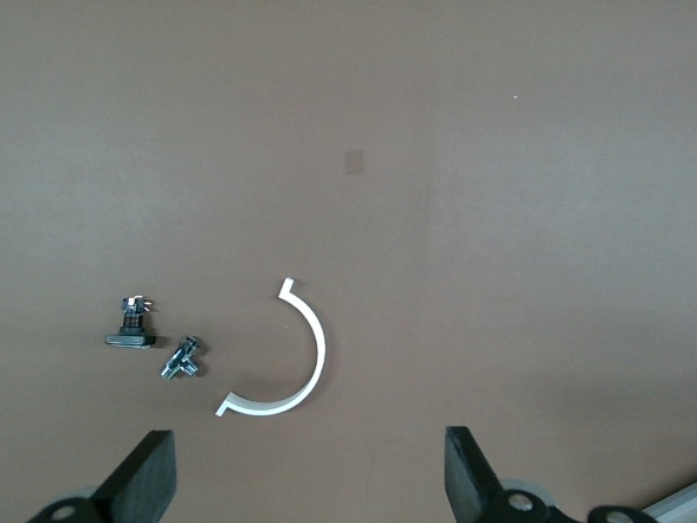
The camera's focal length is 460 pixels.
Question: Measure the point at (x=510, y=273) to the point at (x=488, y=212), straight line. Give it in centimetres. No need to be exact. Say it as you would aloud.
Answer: eight centimetres

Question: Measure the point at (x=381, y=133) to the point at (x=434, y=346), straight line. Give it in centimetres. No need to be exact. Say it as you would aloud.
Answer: twenty-seven centimetres

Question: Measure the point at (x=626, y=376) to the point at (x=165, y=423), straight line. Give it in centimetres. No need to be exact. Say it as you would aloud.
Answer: fifty-nine centimetres

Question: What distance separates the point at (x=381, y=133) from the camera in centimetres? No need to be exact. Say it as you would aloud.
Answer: fifty-seven centimetres

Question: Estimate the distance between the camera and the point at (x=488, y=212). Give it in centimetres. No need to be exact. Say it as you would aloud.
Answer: fifty-seven centimetres

